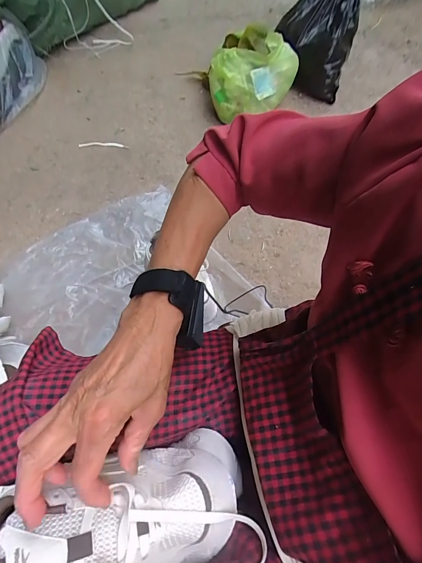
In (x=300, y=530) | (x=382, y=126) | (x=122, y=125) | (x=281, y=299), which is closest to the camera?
(x=382, y=126)

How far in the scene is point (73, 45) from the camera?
1207 mm

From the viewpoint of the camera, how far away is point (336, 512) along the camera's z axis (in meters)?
0.249

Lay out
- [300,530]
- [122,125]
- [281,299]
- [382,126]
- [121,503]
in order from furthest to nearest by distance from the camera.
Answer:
[122,125] → [281,299] → [121,503] → [300,530] → [382,126]

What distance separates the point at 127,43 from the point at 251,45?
1.741 feet

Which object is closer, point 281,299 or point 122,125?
point 281,299

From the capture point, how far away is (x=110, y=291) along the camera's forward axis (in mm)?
831

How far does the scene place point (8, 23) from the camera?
1.038m

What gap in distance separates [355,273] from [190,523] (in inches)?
9.76

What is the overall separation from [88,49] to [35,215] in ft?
2.352

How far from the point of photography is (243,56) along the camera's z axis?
37.55 inches

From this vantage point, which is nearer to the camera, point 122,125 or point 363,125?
point 363,125

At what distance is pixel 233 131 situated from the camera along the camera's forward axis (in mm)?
321

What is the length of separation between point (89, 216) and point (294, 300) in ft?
2.061

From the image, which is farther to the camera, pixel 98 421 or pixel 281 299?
pixel 281 299

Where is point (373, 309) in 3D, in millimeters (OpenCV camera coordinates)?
(113, 20, 232)

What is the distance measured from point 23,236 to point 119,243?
0.887 feet

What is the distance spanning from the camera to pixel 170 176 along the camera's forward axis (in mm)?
1009

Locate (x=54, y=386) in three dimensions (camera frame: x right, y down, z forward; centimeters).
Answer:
(-15.8, 10.6, 33.7)

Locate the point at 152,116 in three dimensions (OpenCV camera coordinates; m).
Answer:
(-0.195, -0.554, 1.117)

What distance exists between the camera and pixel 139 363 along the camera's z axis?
262 mm

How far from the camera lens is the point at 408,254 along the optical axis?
221 mm

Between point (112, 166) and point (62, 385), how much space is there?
86.0 cm
